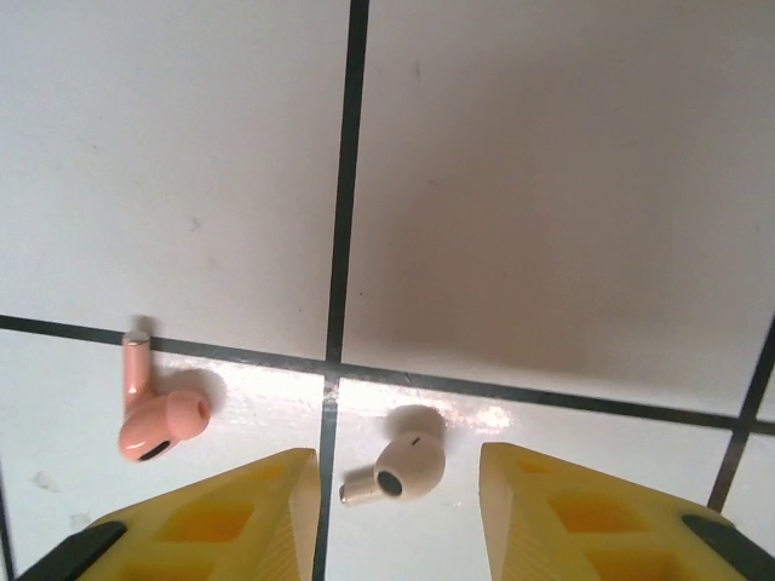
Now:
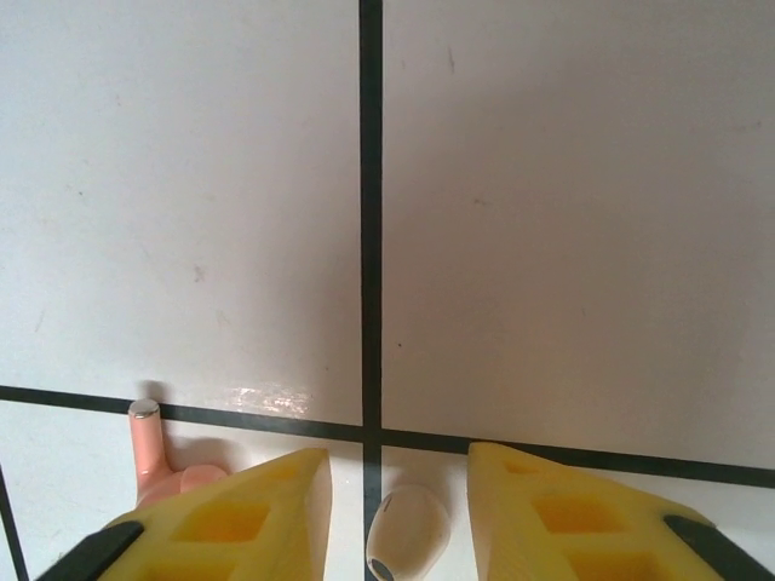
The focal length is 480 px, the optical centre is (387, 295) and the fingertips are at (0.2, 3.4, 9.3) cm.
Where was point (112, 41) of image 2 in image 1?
[135, 21]
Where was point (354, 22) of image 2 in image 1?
[344, 19]
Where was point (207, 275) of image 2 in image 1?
[203, 226]
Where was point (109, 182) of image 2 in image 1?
[122, 139]
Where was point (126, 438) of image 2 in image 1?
[116, 365]
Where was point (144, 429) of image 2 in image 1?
[135, 355]
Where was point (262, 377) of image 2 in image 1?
[242, 315]
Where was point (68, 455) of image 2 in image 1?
[57, 380]
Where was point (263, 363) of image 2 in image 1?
[244, 304]
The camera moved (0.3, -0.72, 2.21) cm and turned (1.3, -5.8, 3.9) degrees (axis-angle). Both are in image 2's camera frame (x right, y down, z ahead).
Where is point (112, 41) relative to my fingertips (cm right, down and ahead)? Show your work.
Match in image 1: (135, 21)
Lens distortion: small
Without the rotation = (135, 21) rotated by (-1.3, 5.8, -3.9) degrees = (180, 63)
Shift in x = 180 - 112 = 68 px
Pixels from centre = 180 - 387 = -207 px
Depth = (focal length × move right - pixels from centre × move ahead) / shift = (480 × 0.3 - (-207) × 2.21) / 68 = (144 - (-457.47)) / 68 = 601.47 / 68 = 8.8 cm
Right of the camera = (x - centre x) × depth / focal length = (112 - 387) × 8.8 / 480 = -5.0 cm
Down from the camera = (y - centre y) × depth / focal length = (41 - 295) × 8.8 / 480 = -4.7 cm
From the fingertips = (right, down, depth) - fingertips = (-5.0, -4.7, 8.8) - (0.2, 3.4, 9.3) = (-5.2, -8.1, -0.5) cm
Between the fingers? no
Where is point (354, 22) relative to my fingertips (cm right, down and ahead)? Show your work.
Match in image 1: (344, 19)
Lens distortion: small
Without the rotation = (344, 19) rotated by (-1.3, 5.8, -3.9) degrees = (375, 37)
Shift in x = 375 - 354 = 21 px
Pixels from centre = 375 - 387 = -12 px
Depth = (focal length × move right - pixels from centre × move ahead) / shift = (480 × 0.3 - (-12) × 2.21) / 21 = (144 - (-26.52)) / 21 = 170.52 / 21 = 8.1 cm
Right of the camera = (x - centre x) × depth / focal length = (354 - 387) × 8.1 / 480 = -0.6 cm
Down from the camera = (y - centre y) × depth / focal length = (22 - 295) × 8.1 / 480 = -4.6 cm
From the fingertips = (right, down, depth) - fingertips = (-0.6, -4.6, 8.1) - (0.2, 3.4, 9.3) = (-0.8, -8.0, -1.2) cm
Between the fingers? no
